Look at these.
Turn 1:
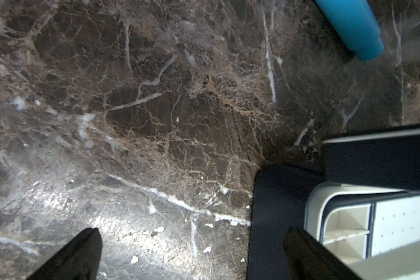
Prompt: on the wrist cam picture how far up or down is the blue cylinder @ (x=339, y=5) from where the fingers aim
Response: up: 0.103 meters

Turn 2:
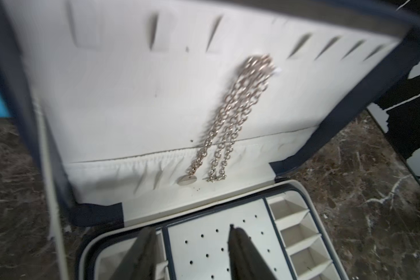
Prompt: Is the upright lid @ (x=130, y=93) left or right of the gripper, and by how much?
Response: left: 0.031 meters

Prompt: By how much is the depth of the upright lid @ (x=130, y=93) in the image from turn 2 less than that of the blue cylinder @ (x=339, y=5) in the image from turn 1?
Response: 0.100 meters

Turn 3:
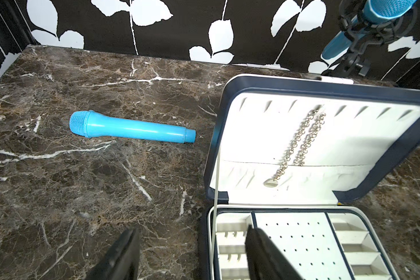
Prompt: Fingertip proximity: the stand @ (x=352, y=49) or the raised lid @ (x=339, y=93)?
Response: the raised lid

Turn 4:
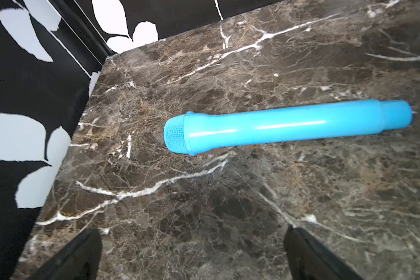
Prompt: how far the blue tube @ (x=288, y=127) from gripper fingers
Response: 0.147 meters

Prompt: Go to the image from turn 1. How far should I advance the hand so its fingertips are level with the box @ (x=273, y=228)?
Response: 0.056 meters

